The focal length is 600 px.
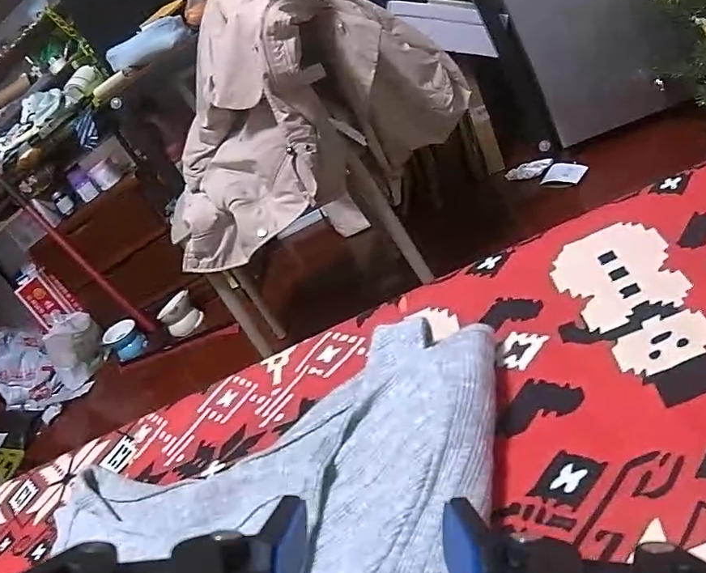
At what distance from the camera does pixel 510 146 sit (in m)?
1.637

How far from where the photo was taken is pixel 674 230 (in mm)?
307

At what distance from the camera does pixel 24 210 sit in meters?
1.734

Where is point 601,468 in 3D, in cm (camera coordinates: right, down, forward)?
(10.0, 7.1, 22.0)

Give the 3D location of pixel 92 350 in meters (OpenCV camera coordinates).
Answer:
(-0.908, 0.204, 1.961)

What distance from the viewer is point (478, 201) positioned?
59.96 inches

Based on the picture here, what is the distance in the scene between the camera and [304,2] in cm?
86.2

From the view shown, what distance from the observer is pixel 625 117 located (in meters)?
1.422

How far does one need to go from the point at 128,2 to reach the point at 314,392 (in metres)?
1.464

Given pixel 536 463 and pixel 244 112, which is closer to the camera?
pixel 536 463

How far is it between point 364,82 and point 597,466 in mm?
843

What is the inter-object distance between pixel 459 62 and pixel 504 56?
116mm

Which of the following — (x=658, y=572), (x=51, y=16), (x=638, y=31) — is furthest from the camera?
(x=51, y=16)

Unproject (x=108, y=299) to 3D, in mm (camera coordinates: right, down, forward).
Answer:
(-806, 28, 1879)

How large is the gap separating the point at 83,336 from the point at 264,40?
1.442m

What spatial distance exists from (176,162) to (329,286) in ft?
1.830

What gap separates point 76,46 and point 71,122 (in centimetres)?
30.6

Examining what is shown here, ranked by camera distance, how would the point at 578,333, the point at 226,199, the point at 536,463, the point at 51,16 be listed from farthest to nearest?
the point at 51,16 → the point at 226,199 → the point at 578,333 → the point at 536,463

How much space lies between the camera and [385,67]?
101.8 cm

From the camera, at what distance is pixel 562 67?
136.7cm

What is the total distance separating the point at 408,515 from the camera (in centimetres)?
23.8

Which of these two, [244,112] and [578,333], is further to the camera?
[244,112]

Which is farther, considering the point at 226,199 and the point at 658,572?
the point at 226,199
